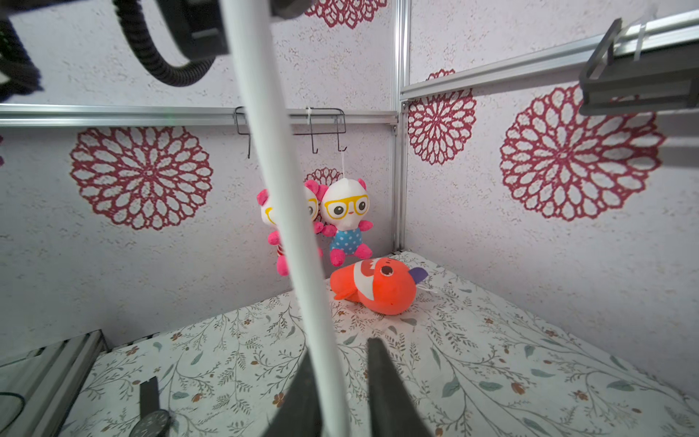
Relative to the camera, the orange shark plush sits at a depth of 43.3 centimetres.
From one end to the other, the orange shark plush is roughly 16.5 centimetres.
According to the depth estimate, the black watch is 30.1 centimetres from the camera.
